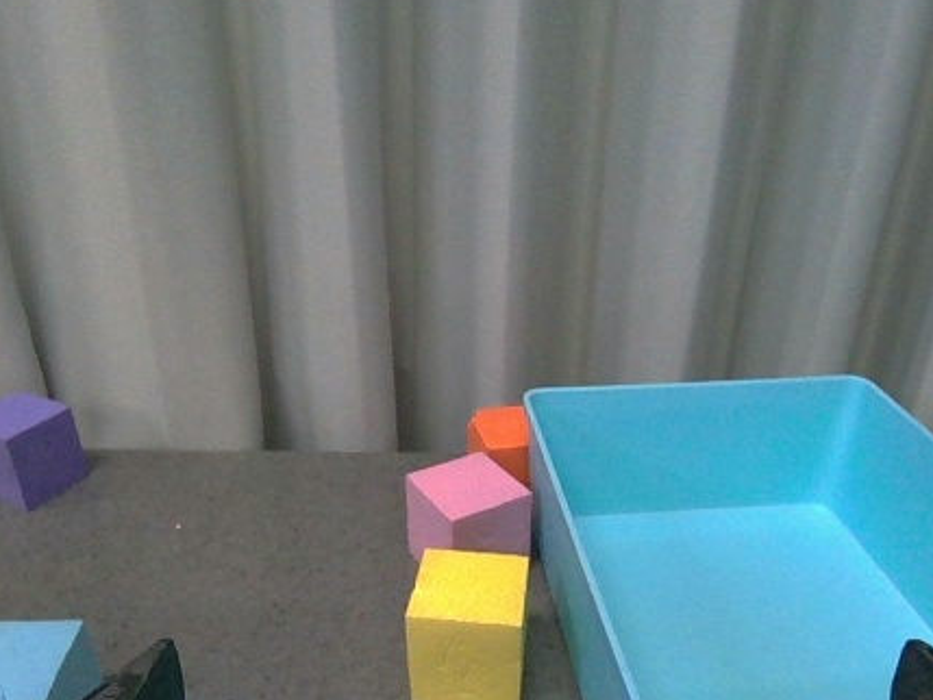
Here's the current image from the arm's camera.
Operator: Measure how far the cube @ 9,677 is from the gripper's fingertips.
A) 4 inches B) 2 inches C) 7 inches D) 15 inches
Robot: D
